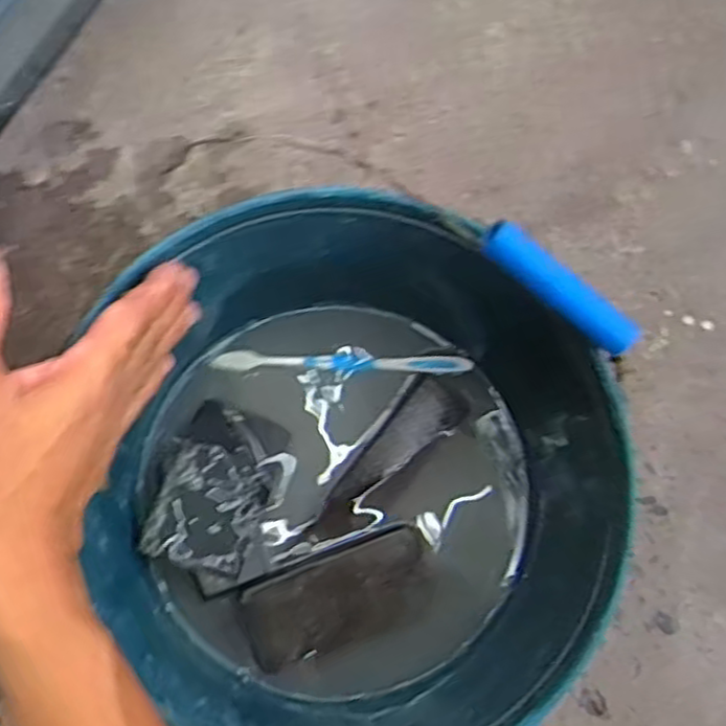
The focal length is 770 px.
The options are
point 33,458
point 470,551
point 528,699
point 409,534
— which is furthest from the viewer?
point 470,551

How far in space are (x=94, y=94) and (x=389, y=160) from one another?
0.313 metres

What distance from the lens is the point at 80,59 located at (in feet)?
2.656

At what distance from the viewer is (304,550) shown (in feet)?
1.730

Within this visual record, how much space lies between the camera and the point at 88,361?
0.344m

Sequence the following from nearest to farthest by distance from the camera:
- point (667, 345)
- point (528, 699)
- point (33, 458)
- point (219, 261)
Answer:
point (33, 458) → point (528, 699) → point (219, 261) → point (667, 345)

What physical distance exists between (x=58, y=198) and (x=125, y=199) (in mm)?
65

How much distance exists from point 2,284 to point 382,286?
264mm

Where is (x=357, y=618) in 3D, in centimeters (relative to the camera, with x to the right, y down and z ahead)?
(-0.4, 17.5, 52.7)

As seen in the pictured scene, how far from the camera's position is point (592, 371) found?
0.414 metres

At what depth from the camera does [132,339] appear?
367 mm

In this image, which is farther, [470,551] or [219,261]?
[470,551]

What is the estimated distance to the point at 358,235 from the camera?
46.6 centimetres

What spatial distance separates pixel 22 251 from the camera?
0.741 meters

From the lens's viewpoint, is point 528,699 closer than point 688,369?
Yes

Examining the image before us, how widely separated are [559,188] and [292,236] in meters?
0.453

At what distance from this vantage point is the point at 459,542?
2.114ft

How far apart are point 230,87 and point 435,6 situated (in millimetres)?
255

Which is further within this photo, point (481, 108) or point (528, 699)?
point (481, 108)

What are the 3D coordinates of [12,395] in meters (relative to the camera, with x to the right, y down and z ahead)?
(-0.145, 0.014, 0.318)

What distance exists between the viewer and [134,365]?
382 millimetres

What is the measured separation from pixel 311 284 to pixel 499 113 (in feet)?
1.191

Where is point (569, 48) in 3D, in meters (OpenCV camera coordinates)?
(0.226, -0.343, 0.842)
